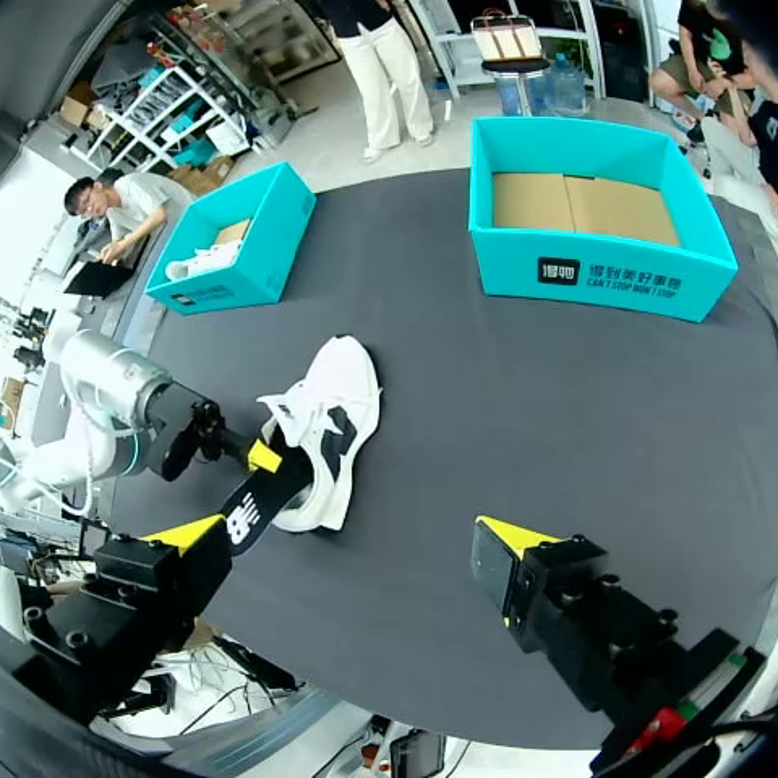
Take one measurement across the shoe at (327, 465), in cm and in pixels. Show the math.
True size ≈ 25.2 cm
Opposite edges: (314, 358), (336, 528)
Size in the image = √((336 - 314)² + (528 - 358)²) = 171 px
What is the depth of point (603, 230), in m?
0.392
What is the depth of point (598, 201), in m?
0.403
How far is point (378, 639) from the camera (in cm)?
39.0
